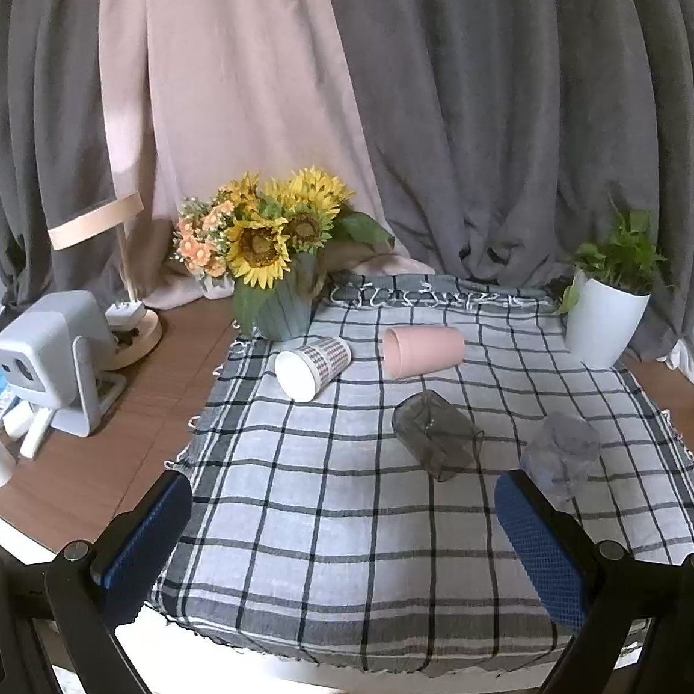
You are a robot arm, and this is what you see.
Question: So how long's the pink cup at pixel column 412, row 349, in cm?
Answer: approx. 12.1 cm

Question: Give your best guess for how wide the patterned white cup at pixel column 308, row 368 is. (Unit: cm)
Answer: approx. 6.2 cm

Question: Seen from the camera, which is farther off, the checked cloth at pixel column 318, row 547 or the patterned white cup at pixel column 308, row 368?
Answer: the patterned white cup

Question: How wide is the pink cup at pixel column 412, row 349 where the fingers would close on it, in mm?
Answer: approx. 68 mm

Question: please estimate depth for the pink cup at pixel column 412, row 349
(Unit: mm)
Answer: approx. 494 mm

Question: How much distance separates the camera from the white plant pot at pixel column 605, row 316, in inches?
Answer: approx. 18.3 in

